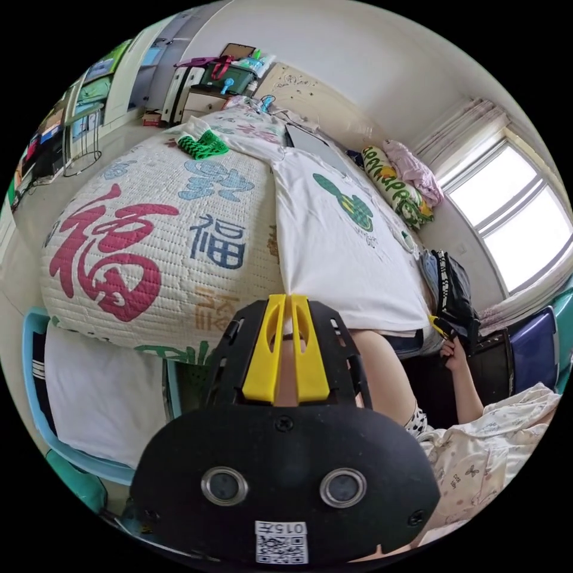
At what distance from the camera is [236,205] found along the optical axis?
339mm

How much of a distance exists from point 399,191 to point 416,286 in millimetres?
1343

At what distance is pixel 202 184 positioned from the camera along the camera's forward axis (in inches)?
12.47

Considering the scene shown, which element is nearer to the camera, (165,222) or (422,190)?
(165,222)

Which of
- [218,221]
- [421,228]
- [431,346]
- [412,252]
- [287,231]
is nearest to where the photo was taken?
[218,221]

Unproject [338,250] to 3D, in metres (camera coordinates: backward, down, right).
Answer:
(-0.423, -0.109, 0.132)

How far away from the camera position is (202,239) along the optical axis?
0.830 feet

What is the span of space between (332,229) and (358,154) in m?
2.482

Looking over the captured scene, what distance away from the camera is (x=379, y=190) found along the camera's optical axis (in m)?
1.618

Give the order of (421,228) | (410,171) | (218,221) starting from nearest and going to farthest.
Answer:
(218,221) → (410,171) → (421,228)

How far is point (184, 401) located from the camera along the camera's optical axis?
0.333m

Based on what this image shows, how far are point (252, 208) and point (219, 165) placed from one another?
0.209 m

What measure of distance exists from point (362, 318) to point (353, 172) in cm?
154.7

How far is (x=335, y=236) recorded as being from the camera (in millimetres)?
451

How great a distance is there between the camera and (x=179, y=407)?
31.8 centimetres

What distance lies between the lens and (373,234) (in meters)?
0.633

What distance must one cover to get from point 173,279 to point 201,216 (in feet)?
0.451

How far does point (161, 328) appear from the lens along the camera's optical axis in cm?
22.6

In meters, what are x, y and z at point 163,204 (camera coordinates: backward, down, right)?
(-0.233, -0.162, -0.230)

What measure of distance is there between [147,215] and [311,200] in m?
0.445

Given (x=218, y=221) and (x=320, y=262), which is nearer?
(x=218, y=221)

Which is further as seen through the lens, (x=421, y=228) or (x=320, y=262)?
(x=421, y=228)

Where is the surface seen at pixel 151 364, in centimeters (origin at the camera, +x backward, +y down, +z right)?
(-33.3, 19.5, -36.6)
